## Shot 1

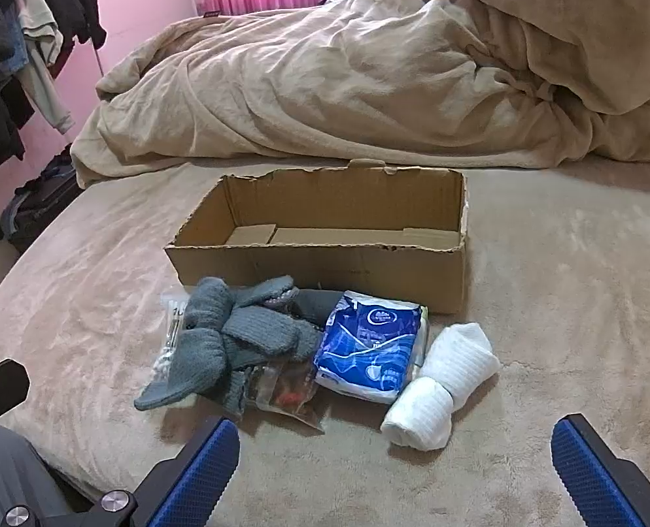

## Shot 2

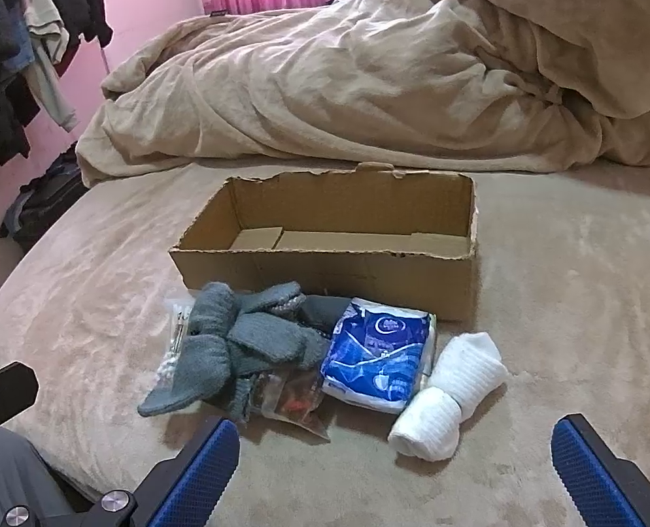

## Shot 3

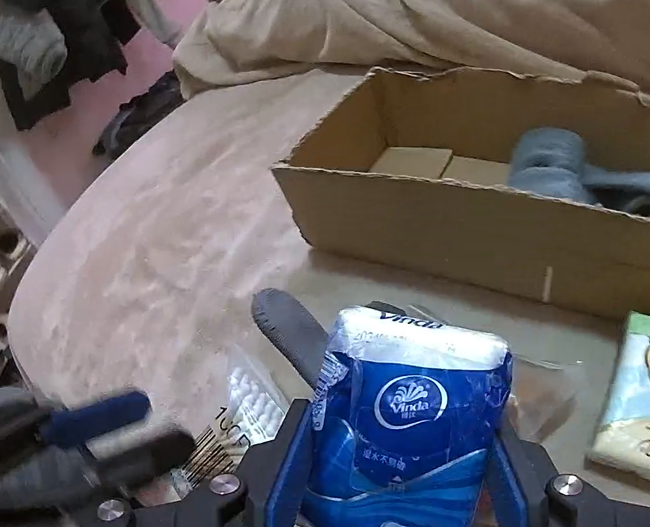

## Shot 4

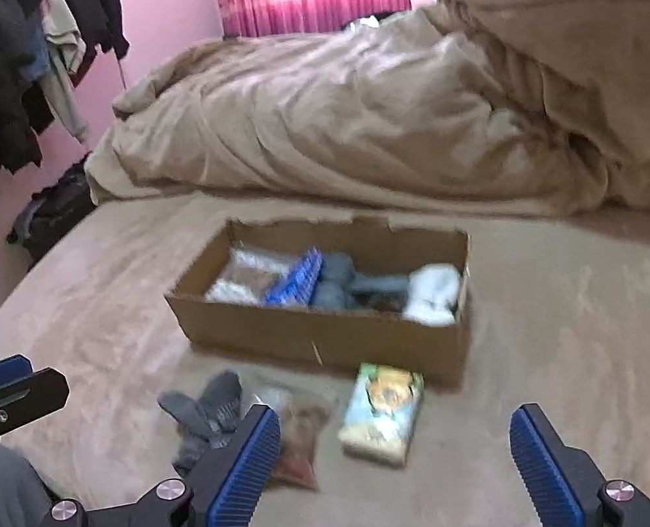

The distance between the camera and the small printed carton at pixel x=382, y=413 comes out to 262 millimetres.
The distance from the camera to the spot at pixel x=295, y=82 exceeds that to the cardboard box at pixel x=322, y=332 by 290 millimetres.
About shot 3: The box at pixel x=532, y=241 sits 147 millimetres from the camera.
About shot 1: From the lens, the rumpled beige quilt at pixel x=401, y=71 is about 457 millimetres away.
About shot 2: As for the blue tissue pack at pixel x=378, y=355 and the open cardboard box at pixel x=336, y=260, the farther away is the open cardboard box.
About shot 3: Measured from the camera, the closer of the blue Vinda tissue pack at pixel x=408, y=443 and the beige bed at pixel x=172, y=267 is the blue Vinda tissue pack.
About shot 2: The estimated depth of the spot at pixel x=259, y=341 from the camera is 254 millimetres.
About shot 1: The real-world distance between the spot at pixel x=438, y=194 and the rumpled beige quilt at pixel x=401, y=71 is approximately 199 millimetres.
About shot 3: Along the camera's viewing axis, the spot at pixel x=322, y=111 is 416 millimetres out.
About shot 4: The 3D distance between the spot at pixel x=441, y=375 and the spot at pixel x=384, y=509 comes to 111 millimetres.
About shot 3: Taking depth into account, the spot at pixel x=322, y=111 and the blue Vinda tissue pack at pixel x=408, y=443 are 388 millimetres apart.
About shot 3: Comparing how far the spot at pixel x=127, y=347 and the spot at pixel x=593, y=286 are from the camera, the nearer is the spot at pixel x=593, y=286.
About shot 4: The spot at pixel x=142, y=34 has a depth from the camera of 1963 millimetres.
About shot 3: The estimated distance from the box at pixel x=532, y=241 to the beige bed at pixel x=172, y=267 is 259 millimetres.
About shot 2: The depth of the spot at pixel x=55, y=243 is 586 millimetres.
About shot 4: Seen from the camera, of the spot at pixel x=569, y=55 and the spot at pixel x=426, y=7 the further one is the spot at pixel x=426, y=7.
